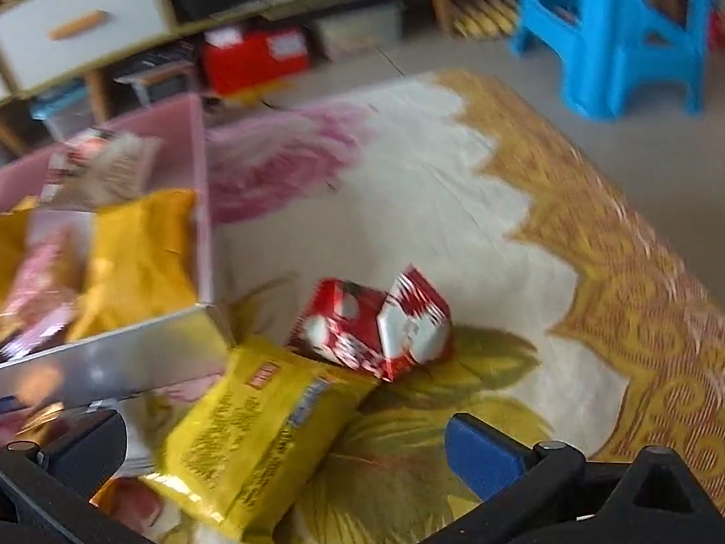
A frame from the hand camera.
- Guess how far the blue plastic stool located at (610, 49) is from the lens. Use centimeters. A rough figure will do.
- The blue plastic stool located at (610, 49) is at a depth of 68 cm.
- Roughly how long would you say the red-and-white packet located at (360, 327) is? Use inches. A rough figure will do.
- The span of the red-and-white packet located at (360, 327) along its longest direction is 3 in.
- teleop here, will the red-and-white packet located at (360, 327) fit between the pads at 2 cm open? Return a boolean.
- false
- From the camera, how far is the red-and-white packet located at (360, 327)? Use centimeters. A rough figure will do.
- The distance from the camera to the red-and-white packet located at (360, 327) is 19 cm.
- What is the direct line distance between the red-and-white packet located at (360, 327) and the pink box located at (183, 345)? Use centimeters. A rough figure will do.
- The straight-line distance between the red-and-white packet located at (360, 327) and the pink box located at (183, 345) is 7 cm.
